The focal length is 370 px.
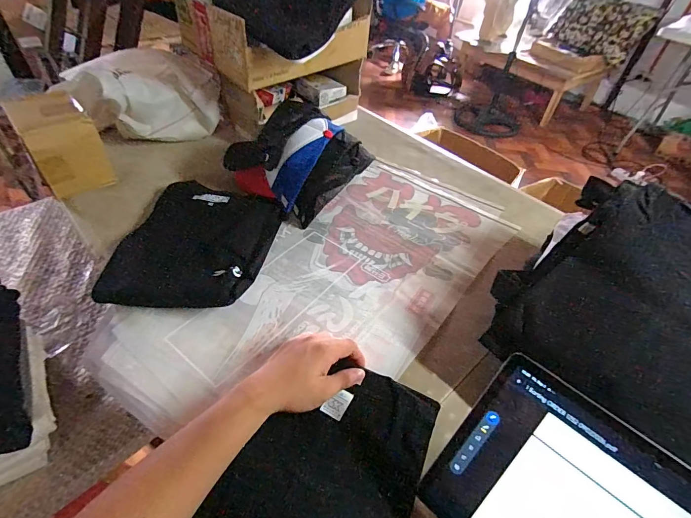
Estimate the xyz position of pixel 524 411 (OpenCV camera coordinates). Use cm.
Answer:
(15.8, 13.4, 32.4)

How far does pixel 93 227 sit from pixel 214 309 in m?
0.31

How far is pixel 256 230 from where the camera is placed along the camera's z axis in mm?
612

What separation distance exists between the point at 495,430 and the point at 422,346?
17.5 centimetres

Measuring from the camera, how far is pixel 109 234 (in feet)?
2.03

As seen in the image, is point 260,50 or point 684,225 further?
point 260,50

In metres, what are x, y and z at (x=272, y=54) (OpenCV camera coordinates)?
(-0.135, -0.379, 0.681)

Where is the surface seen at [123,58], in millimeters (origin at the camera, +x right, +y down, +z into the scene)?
(-462, -416, 764)

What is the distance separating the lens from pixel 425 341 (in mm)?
504

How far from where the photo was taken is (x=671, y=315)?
396 mm

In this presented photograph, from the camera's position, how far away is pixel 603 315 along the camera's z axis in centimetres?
41.6

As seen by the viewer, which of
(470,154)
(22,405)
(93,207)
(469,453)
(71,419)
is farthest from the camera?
(470,154)

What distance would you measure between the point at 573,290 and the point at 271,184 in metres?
0.51

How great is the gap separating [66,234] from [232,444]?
0.66 metres

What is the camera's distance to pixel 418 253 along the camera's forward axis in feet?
2.08

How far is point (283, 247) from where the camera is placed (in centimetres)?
61.6

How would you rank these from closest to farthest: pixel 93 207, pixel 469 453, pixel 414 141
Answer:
pixel 469 453 → pixel 93 207 → pixel 414 141

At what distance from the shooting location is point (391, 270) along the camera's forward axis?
1.976ft

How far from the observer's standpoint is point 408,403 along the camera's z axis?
1.385 ft

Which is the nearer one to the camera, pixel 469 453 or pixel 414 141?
pixel 469 453

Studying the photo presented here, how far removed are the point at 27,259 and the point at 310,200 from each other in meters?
0.57

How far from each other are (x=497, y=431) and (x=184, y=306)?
405mm

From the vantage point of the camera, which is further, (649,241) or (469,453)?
(649,241)
